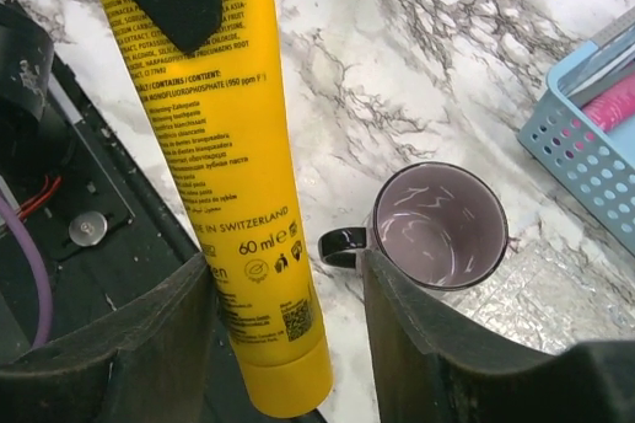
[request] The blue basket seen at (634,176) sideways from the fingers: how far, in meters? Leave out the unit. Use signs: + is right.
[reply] 0.244
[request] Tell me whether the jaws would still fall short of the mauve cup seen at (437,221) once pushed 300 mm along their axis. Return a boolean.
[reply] false
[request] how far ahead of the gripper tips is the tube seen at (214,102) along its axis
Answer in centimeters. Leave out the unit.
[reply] 0.8
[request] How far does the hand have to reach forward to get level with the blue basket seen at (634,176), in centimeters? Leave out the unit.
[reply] 15.8
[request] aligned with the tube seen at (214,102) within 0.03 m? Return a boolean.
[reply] false
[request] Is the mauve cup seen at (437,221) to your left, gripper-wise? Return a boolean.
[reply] false
